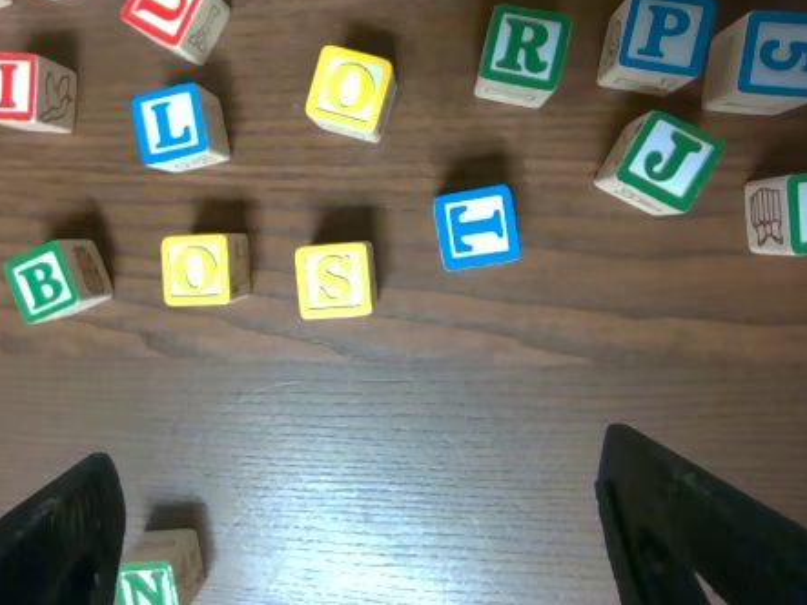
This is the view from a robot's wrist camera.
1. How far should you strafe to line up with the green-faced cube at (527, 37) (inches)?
2.8 inches to the right, more or less.
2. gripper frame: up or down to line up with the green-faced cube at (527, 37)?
You'd move up.
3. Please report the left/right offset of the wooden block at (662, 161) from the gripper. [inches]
4.7 inches to the right or so.
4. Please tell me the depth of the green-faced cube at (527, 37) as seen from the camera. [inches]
About 8.9 inches.
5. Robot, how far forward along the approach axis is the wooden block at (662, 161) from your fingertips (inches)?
5.9 inches or so.
